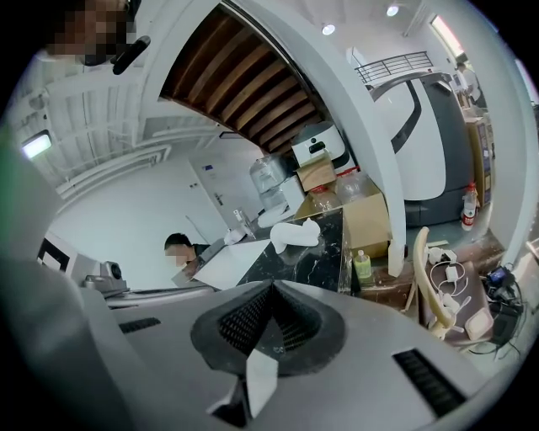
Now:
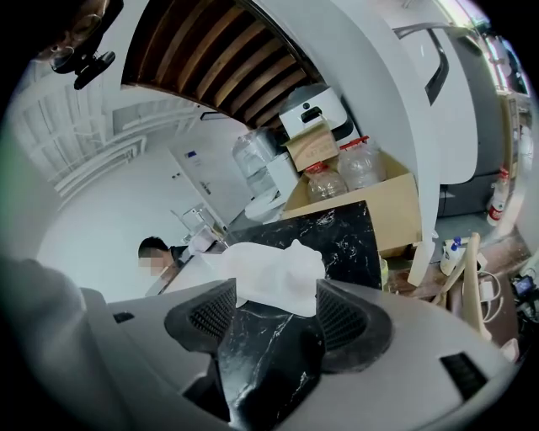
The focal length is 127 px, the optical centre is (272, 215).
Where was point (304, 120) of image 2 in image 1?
[311, 151]
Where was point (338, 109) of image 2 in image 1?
[338, 142]
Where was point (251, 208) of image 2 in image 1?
[263, 218]
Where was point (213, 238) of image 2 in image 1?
[245, 232]
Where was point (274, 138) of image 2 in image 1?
[285, 162]
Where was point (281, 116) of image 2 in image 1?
[293, 147]
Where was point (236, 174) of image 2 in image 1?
[246, 190]
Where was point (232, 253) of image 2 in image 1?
[278, 226]
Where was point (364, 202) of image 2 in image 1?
[341, 209]
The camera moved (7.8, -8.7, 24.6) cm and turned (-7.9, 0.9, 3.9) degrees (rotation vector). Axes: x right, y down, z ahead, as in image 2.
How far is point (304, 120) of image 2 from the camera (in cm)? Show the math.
In image 1: (311, 151)
Lens distortion: too large to triangulate
Depth by eye ~ 86.3 cm
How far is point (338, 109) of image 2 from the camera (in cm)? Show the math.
In image 1: (338, 142)
Lens distortion: too large to triangulate
Depth by eye ~ 75.7 cm
